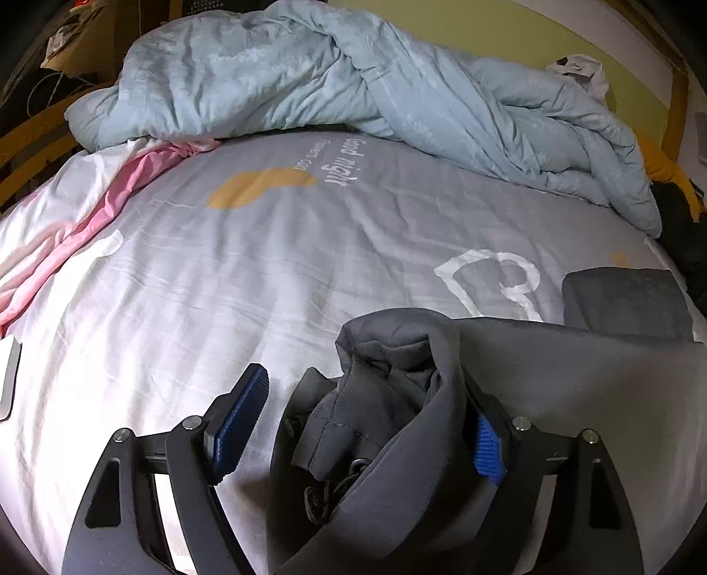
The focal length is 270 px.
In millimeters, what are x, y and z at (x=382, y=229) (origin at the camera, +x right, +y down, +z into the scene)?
(29, -63, 251)

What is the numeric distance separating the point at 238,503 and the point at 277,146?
19.02 inches

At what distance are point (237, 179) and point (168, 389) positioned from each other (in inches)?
11.15

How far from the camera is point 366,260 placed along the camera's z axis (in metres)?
0.216

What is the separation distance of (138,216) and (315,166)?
247 mm

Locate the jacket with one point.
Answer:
(553, 367)

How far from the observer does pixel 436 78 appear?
320 mm

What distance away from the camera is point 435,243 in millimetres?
248

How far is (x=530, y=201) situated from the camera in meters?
0.350

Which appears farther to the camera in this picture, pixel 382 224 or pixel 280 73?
pixel 280 73

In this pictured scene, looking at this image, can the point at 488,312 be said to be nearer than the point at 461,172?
Yes

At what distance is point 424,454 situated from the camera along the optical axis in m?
0.070

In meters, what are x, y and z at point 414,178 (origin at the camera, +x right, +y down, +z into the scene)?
(0.089, -0.167, 0.357)

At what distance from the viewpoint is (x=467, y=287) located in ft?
0.692

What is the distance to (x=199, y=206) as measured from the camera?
258 mm

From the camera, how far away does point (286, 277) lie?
191 millimetres

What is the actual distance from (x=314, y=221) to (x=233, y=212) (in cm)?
8.6

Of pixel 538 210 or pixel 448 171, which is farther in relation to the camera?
pixel 448 171
